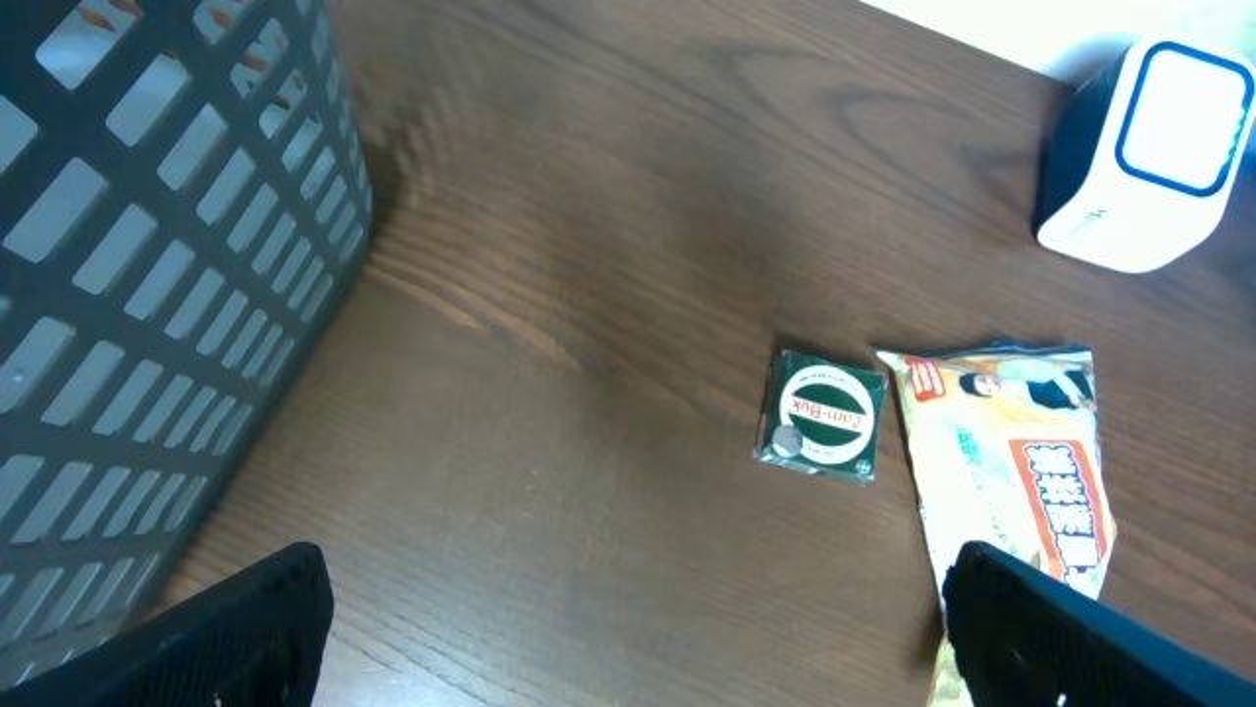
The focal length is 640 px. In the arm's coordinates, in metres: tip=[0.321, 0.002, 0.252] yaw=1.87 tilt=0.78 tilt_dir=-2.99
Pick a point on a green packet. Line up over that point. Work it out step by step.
Green packet: pixel (821, 399)
Where the gripper would land: (560, 566)
Offset right in the image ≈ 0.141 m
Offset up in the image ≈ 0.090 m
Image right, in the arm's axes = (cos(yaw), sin(yaw)) = (cos(1.87), sin(1.87)) = (-0.295, 0.956)
Image up, in the arm's axes = (-sin(yaw), cos(yaw)) = (-0.956, -0.295)
Move = offset right * image right + offset up * image up = 0.141 * (-0.295, 0.956) + 0.090 * (-0.956, -0.295) = (-0.128, 0.108) m
Target = tip + move = (0.321, 0.002) + (-0.128, 0.108) = (0.193, 0.110) m
Distance to move = sqrt((-0.128)^2 + 0.108^2) = 0.167 m
Already lined up (within 0.02 m)? 0.167 >= 0.02, so no
